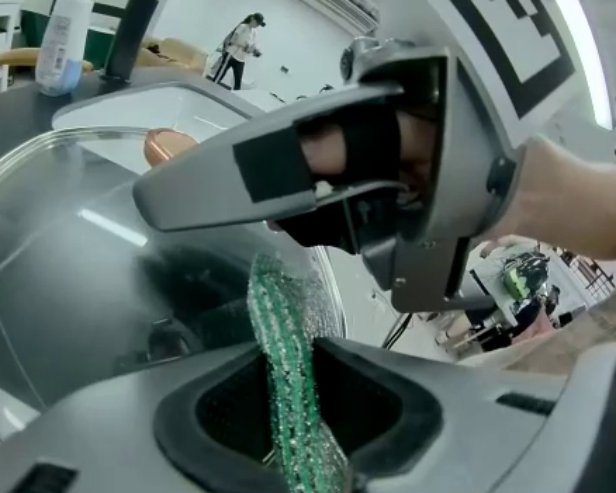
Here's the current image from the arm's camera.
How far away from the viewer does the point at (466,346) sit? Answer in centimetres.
Its depth is about 218.2 centimetres.

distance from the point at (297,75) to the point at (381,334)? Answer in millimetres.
Straight line: 4903 millimetres.

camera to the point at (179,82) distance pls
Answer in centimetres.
I'd say 38.2 centimetres.

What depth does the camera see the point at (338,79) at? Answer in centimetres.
Roughly 380.7 centimetres.

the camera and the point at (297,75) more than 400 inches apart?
No.

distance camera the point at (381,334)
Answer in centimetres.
Estimated at 163.8 centimetres.

